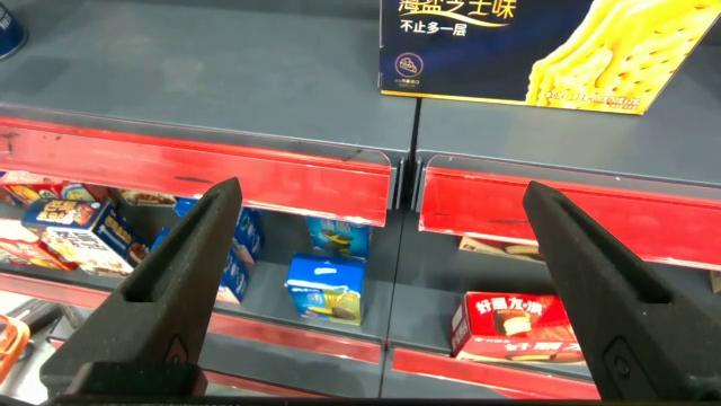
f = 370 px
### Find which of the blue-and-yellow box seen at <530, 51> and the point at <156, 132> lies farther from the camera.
point at <156, 132>

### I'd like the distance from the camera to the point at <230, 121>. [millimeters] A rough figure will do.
237

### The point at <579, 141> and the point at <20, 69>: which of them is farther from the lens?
point at <20, 69>

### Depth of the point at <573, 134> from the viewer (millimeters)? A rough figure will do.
221

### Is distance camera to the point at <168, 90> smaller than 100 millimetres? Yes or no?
No

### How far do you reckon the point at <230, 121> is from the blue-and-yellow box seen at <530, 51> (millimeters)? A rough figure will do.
185

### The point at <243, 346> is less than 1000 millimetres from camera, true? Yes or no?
Yes

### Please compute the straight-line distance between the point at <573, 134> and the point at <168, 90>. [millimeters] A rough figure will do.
268

